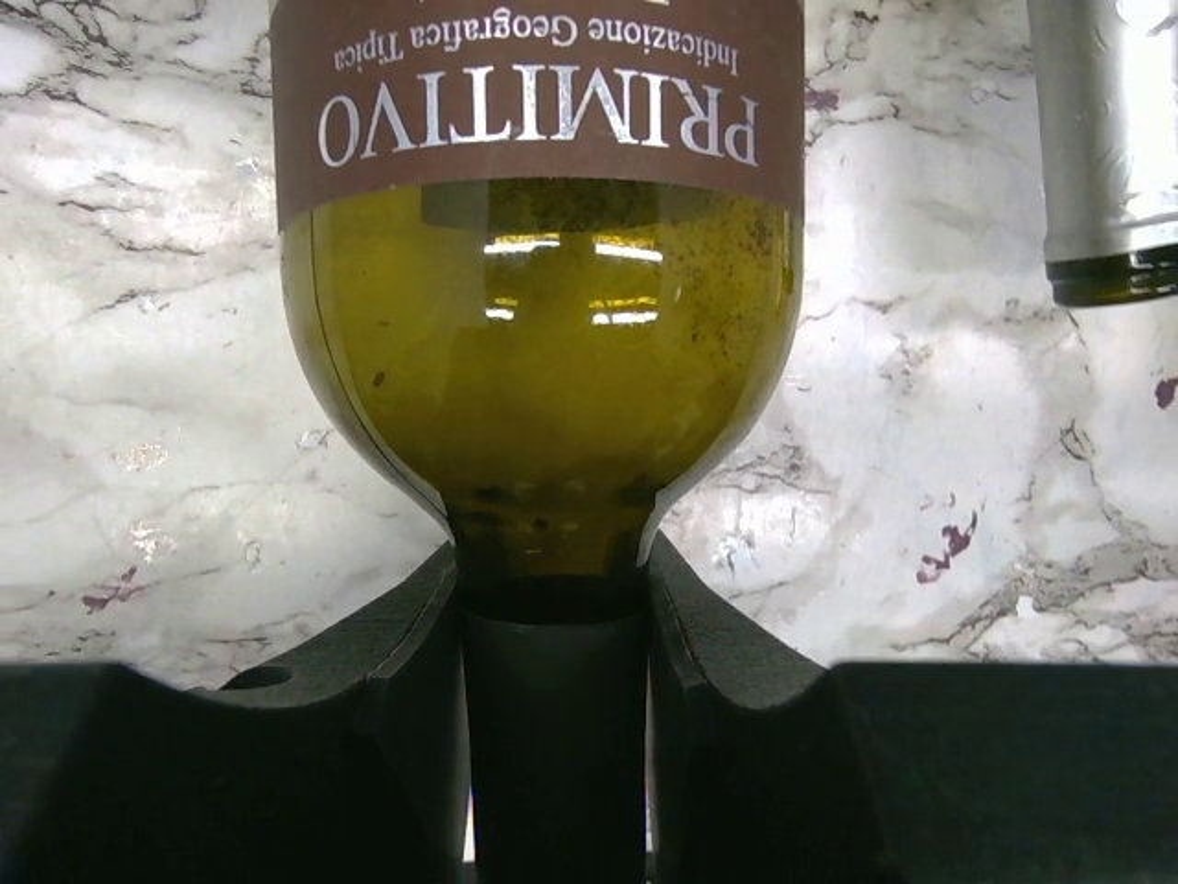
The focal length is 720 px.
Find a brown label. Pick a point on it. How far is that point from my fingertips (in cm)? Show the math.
Where the fingertips would meet: pixel (562, 542), depth ≈ 14.9 cm
Brown label: pixel (398, 93), depth ≈ 7.9 cm
Forward = object depth − fingertip depth = 7.9 − 14.9 = -7.0 cm
Right of the fingertips ≈ -1.5 cm
Down from the fingertips ≈ -5.8 cm
Distance = √(forward² + right² + down²) = √((-7.0)² + (-1.5)² + (-5.8)²) = 9.2 cm
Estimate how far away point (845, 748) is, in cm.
3.7
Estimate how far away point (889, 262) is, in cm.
19.1
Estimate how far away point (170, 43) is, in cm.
15.4
